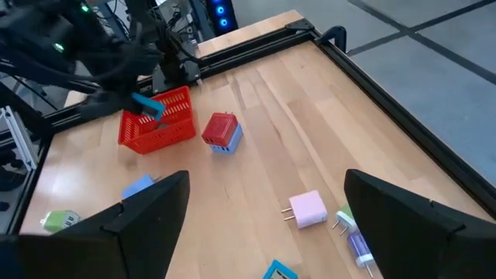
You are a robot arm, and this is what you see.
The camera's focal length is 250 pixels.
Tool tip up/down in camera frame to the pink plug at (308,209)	down
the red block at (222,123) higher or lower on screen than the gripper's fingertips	higher
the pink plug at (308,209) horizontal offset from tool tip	3.0 in right
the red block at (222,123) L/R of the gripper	left
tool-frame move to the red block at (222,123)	2.1 in left, 3.1 in down, 13.3 in forward
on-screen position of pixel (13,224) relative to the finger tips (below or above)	below
